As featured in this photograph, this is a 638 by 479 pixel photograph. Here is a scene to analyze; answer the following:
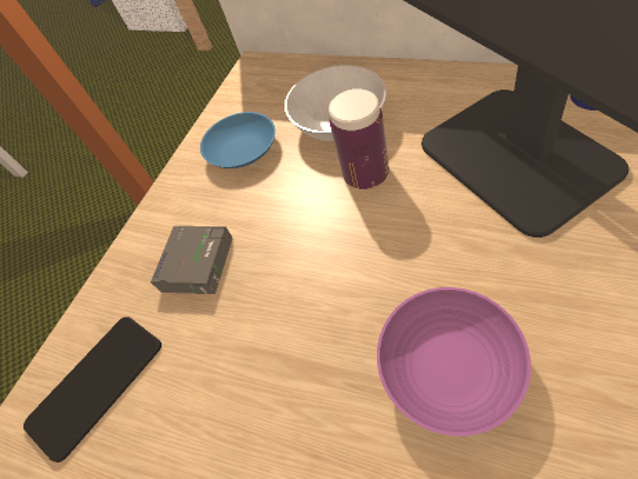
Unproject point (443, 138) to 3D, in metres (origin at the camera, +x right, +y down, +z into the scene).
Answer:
(0.173, -0.139, 0.610)

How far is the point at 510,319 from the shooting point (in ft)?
1.410

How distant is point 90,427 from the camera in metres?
0.496

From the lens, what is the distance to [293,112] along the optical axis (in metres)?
0.669

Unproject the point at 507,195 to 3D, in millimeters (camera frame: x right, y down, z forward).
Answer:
(230, -54, 538)

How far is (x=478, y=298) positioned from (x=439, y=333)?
54 mm

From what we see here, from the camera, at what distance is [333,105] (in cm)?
52.4

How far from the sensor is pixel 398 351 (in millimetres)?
460

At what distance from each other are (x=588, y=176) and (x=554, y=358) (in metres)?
0.235

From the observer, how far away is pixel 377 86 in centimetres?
65.7

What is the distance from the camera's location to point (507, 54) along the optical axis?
0.486m

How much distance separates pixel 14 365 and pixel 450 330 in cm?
158.7

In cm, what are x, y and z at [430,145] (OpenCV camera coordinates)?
(15.3, -12.8, 60.8)

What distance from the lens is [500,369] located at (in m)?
0.432

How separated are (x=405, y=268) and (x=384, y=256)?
3.0 cm

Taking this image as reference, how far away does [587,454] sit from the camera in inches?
15.25
